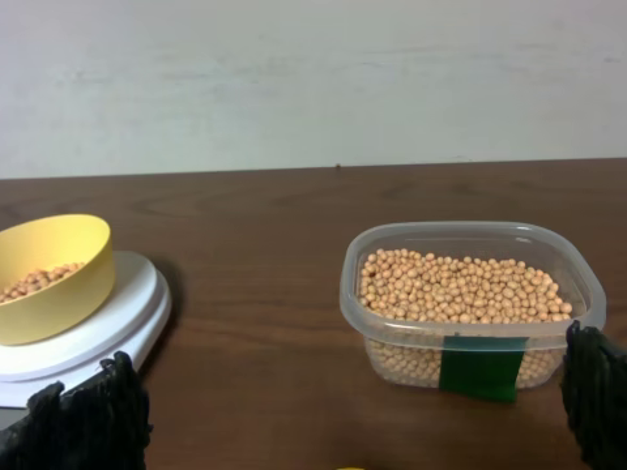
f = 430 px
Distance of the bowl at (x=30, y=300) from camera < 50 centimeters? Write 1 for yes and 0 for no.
1

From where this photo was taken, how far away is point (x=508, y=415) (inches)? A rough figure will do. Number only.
10

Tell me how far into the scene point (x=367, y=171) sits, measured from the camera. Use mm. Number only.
599

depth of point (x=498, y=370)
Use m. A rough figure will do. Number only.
0.25

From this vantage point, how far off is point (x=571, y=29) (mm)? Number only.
485

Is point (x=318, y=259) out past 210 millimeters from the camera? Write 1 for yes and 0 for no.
1

